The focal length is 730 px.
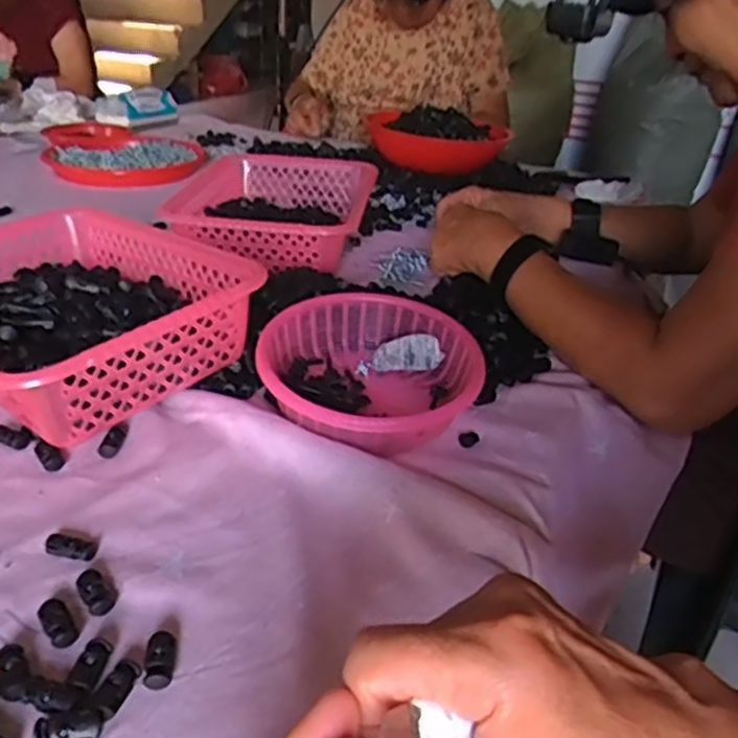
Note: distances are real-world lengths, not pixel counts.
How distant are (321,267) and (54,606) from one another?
0.458 metres

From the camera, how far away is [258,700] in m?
0.347

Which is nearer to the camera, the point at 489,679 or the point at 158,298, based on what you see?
the point at 489,679

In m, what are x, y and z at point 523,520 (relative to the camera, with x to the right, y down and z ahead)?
(0.097, 0.095, 0.458)

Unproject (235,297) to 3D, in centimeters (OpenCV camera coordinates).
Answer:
(-9.8, -5.3, 53.6)

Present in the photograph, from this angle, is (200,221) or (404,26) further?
(404,26)

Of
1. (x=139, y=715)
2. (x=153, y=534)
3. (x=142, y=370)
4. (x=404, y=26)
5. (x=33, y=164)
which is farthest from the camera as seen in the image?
(x=404, y=26)

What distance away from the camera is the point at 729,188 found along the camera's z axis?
75.5 cm

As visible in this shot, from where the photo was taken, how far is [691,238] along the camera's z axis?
0.815m

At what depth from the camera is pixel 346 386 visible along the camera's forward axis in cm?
57.9

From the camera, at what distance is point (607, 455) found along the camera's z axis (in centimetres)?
58.8

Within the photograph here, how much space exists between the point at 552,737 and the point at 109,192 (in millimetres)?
958

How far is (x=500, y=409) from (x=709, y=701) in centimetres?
34.5

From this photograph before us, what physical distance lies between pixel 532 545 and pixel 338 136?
1118 mm

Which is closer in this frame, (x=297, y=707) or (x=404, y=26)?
(x=297, y=707)

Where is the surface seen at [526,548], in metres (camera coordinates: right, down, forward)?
(0.095, 0.108, 0.439)

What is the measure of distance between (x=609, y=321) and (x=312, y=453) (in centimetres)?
28.8

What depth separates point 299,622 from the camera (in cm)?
38.7

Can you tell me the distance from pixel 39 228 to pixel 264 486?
367mm

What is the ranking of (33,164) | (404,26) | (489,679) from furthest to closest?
(404,26) > (33,164) > (489,679)

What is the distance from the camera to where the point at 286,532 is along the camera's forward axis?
0.446m

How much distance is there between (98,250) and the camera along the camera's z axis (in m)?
0.686

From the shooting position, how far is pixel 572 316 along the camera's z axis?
62.7 cm
